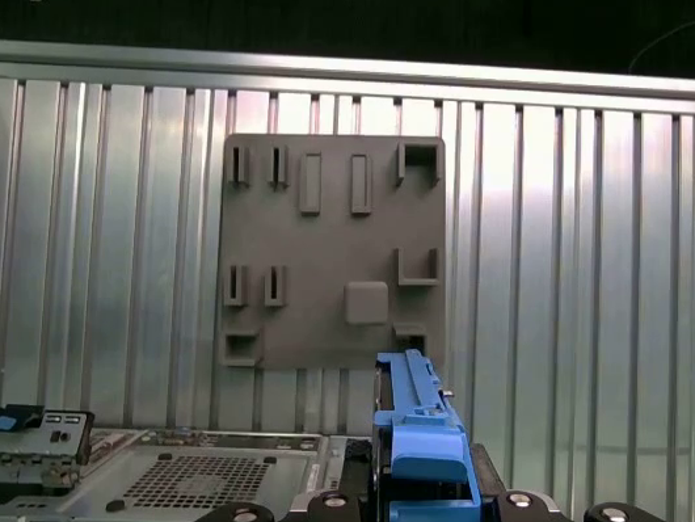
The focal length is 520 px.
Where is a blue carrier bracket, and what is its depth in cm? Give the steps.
Position in the image: (430, 443)
Endpoints: (391, 457), (468, 447)
Apparent size = sqrt((468 - 391)^2 + (457 - 447)^2) = 78 px
Real size: about 1.8 cm
Distance = focal length * real size / apparent size = 520 * 1.8 / 78 = 12.0 cm
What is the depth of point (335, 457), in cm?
45.1
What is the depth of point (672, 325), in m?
0.505
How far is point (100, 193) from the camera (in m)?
0.484
